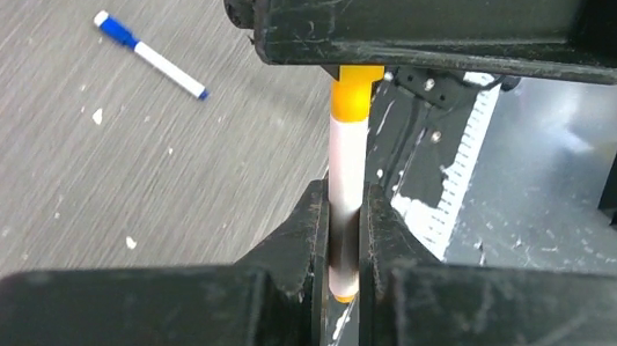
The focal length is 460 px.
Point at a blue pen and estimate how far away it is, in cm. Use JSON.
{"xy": [104, 21], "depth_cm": 37.6}
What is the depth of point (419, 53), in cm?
8.9
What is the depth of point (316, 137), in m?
0.43
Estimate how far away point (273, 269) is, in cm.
7.9
